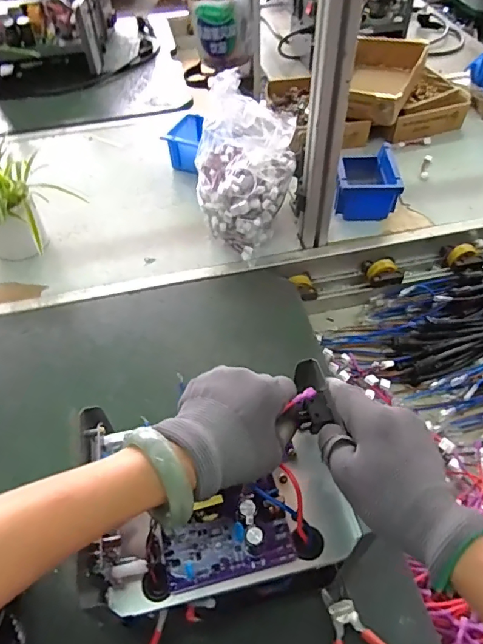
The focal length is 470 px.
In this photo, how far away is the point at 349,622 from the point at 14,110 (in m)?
1.240

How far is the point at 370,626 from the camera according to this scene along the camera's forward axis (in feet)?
1.485

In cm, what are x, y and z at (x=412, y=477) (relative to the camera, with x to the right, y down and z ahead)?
(11.1, 10.1, 30.9)

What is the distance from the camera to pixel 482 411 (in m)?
0.678

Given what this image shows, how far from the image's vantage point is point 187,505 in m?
0.306

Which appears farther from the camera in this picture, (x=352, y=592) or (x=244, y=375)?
(x=352, y=592)

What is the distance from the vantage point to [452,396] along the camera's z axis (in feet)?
2.234

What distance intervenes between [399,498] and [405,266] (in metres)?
0.591

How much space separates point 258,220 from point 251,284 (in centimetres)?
10.1

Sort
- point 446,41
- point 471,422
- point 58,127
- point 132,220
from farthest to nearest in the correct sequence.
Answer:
1. point 446,41
2. point 58,127
3. point 132,220
4. point 471,422

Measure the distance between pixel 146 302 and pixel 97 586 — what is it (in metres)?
0.442

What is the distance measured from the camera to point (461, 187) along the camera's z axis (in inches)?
35.12

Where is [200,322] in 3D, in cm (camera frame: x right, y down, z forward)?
(-6.1, 0.1, 70.3)

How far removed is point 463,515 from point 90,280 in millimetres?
631

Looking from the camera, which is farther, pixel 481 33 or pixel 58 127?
pixel 481 33

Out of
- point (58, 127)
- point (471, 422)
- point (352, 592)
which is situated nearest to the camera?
point (352, 592)

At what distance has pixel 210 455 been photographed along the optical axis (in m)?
0.316

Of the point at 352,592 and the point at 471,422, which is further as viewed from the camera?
the point at 471,422

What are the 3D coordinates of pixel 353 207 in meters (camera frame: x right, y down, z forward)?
(0.190, -0.193, 0.806)

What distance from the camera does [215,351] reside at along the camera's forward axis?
675 millimetres

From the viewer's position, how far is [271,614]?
46.4 centimetres

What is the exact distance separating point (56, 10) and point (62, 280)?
32.61 inches

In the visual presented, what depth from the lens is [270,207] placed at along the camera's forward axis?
739mm
